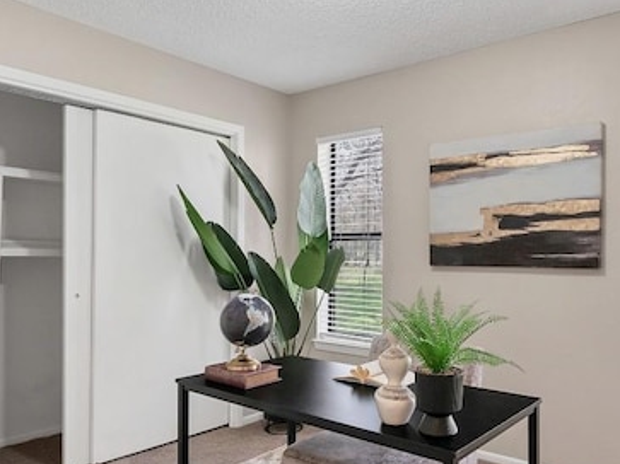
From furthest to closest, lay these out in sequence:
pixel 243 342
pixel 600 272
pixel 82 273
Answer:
pixel 82 273, pixel 600 272, pixel 243 342

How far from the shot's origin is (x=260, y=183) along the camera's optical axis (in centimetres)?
406

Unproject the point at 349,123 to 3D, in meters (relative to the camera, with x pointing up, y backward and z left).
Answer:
(0.82, -4.13, -0.31)

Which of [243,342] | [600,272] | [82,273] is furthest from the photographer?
[82,273]

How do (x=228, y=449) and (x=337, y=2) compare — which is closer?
(x=337, y=2)

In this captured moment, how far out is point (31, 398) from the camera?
4069mm

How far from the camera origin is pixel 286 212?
4.54 metres

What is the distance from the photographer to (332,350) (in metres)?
4.20

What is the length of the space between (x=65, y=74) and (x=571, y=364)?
331 centimetres

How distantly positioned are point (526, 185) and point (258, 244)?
2.14 meters

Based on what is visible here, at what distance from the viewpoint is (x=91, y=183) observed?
3509mm

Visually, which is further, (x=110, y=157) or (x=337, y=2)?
(x=110, y=157)

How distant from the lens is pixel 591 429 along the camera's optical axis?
2795mm

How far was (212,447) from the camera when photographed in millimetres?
3690

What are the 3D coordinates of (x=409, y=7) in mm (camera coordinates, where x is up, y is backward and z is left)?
(1197, -2890, -538)

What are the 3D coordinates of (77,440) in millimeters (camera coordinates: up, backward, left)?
(-1243, -3395, 1352)

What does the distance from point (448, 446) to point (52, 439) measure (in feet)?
11.4

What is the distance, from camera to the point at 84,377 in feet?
11.3

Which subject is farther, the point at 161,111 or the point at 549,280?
the point at 161,111

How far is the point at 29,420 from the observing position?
13.3 ft

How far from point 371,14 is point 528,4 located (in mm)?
838

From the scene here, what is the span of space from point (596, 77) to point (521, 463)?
7.47 ft

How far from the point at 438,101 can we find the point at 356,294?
1.55 m
